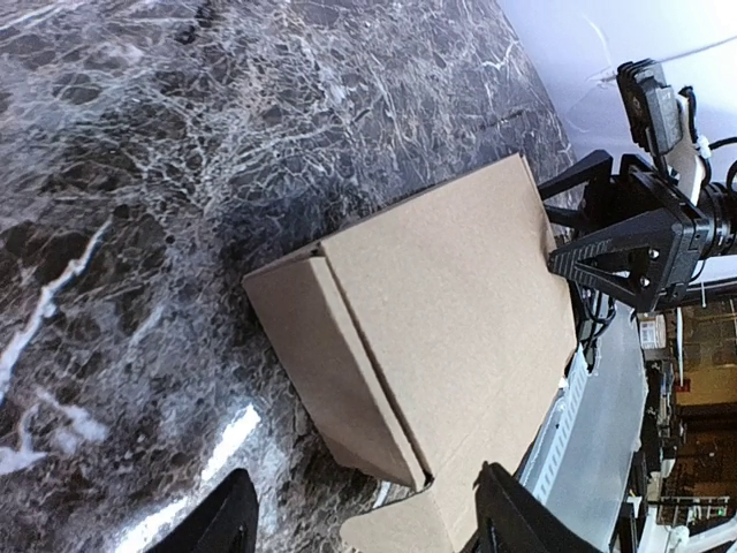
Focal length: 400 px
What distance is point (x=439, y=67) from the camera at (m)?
roughly 0.279 m
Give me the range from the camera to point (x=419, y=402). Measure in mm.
roughly 125 mm
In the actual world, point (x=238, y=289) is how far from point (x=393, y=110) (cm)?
roughly 15.1 cm
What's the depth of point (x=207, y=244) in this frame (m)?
roughly 0.141 m
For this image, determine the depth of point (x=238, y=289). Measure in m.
roughly 0.147 m
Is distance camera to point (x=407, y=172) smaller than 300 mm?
yes
